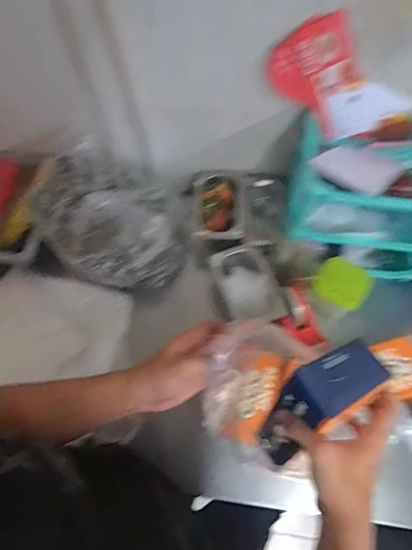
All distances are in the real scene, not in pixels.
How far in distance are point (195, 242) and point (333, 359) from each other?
48.6 centimetres

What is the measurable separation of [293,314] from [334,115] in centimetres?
37.2

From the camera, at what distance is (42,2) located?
0.454 metres

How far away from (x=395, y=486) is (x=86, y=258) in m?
0.733

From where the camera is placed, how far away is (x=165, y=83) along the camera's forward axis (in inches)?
26.75

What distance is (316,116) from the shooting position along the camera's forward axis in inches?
25.44

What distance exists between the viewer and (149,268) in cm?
76.7

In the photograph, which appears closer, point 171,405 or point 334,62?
point 171,405

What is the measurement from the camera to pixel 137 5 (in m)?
0.511

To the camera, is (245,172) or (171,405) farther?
(245,172)

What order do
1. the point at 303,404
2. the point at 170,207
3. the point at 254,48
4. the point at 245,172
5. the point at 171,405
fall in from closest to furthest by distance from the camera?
1. the point at 303,404
2. the point at 171,405
3. the point at 254,48
4. the point at 170,207
5. the point at 245,172

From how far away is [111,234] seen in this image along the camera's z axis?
29.40 inches

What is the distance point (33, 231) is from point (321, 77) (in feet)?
2.102

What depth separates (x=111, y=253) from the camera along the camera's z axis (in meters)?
0.741

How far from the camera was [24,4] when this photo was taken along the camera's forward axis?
1.524 feet

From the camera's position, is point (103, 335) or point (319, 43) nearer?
point (319, 43)

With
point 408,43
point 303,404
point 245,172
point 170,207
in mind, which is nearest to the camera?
point 303,404

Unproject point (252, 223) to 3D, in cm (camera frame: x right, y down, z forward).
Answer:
(10.6, -11.8, 85.3)

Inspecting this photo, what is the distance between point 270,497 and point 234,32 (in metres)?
0.837

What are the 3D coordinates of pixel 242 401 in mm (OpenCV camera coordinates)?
(71, 246, 720)

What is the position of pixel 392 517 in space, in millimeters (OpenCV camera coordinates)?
(343, 448, 686)

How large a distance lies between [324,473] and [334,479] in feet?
0.035

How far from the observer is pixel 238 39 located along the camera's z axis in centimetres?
59.2
